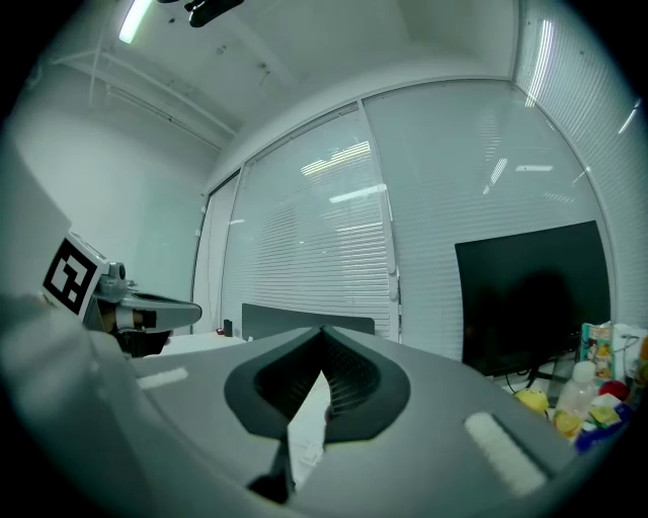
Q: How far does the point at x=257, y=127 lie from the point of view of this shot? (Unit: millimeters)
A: approximately 1459 millimeters
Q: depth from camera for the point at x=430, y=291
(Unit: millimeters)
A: approximately 467 millimeters
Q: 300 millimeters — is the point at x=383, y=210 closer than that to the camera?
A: no
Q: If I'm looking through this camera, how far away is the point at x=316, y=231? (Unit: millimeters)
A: approximately 754 millimeters
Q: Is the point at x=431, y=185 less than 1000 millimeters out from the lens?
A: yes
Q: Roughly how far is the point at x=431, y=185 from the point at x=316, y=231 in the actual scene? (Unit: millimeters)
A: approximately 559 millimeters
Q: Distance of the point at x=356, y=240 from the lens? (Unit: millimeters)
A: approximately 639 millimeters
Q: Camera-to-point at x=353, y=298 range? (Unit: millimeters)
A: approximately 594 millimeters
